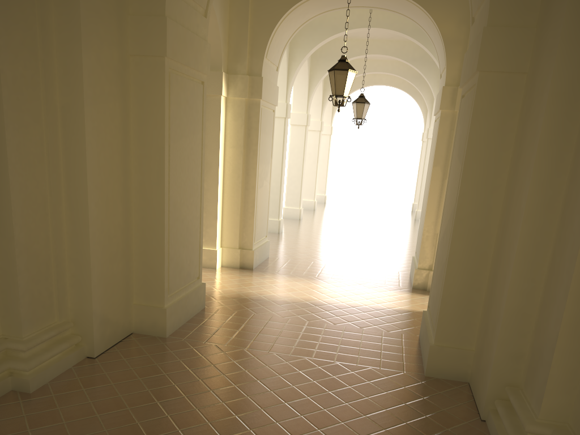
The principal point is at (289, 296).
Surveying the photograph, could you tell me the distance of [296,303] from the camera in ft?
29.0

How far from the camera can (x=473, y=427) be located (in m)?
5.14

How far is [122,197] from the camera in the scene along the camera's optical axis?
20.4ft

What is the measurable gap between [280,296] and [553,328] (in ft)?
18.1

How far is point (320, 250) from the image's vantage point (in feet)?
45.7

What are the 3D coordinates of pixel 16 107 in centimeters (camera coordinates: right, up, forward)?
(-263, 182, 477)

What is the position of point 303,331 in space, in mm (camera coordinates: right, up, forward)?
(202, -530, 7514)

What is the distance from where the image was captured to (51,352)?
5.49 meters

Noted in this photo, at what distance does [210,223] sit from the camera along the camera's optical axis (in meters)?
10.7

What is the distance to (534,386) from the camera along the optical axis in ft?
15.1

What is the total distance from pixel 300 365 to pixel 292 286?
383cm

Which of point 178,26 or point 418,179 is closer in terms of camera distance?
point 178,26

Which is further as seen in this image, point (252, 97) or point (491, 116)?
point (252, 97)

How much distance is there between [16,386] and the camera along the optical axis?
16.9 ft

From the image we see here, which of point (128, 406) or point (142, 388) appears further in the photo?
point (142, 388)

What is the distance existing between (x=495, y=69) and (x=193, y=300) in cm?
508

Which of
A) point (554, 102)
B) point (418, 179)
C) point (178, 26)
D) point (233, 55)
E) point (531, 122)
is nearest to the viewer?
point (554, 102)

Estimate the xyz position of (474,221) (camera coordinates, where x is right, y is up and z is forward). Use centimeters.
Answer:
(213, 87, 573)

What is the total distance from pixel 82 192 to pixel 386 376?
4168mm

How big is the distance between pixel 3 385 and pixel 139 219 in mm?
2600

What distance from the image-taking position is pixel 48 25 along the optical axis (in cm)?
500

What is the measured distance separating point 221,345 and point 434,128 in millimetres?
7026

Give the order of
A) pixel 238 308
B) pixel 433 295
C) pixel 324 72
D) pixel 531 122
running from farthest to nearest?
pixel 324 72, pixel 238 308, pixel 433 295, pixel 531 122
